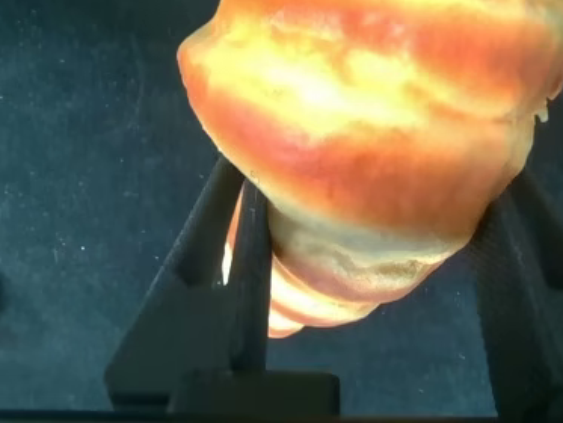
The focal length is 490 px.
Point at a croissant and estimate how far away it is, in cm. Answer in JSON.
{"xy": [373, 65], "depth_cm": 8.6}
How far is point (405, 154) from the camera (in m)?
0.09
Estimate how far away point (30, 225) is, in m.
0.17
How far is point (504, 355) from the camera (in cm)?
9.8
